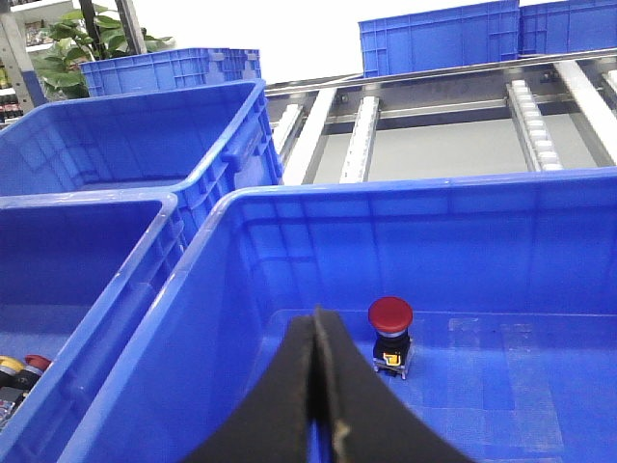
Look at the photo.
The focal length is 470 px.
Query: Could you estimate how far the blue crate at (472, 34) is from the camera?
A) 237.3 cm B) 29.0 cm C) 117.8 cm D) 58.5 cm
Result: C
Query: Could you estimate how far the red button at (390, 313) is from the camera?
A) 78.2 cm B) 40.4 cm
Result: B
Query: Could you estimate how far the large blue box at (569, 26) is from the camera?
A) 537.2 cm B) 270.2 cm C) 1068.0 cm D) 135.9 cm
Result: D
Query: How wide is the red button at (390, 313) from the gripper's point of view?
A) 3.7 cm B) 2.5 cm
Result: A
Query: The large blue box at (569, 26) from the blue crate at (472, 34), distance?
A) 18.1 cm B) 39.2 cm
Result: B
